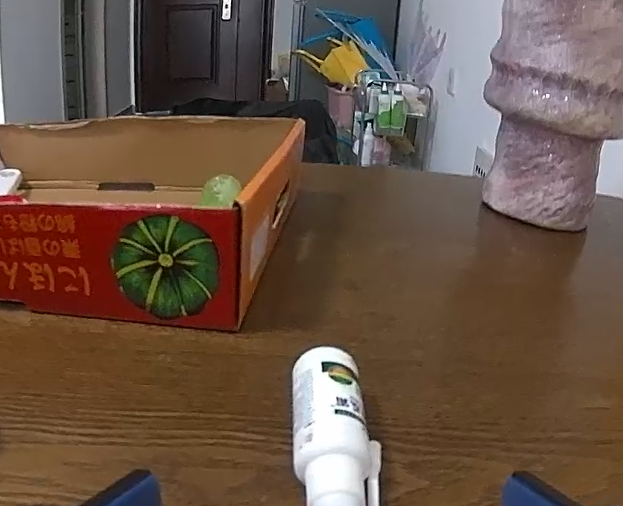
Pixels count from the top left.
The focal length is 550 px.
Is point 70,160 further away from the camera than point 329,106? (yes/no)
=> No
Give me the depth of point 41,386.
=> 9.7 inches
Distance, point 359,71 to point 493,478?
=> 89.3 inches
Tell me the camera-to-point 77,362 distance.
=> 10.5 inches
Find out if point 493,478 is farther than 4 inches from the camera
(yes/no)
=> Yes
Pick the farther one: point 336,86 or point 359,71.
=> Point 336,86
